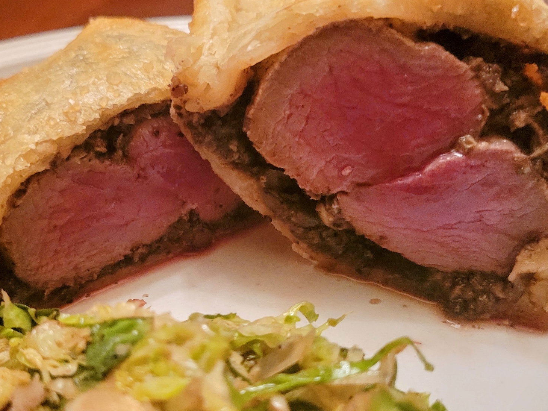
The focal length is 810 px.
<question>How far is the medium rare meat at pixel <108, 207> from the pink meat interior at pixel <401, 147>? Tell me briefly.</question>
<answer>Close to 7.9 cm.</answer>
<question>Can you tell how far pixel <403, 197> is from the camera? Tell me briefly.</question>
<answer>19.8 cm from the camera.</answer>
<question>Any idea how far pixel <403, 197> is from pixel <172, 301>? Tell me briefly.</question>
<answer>approx 6.4 cm</answer>
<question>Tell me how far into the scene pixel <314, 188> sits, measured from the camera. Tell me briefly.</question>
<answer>About 20.3 cm from the camera.</answer>
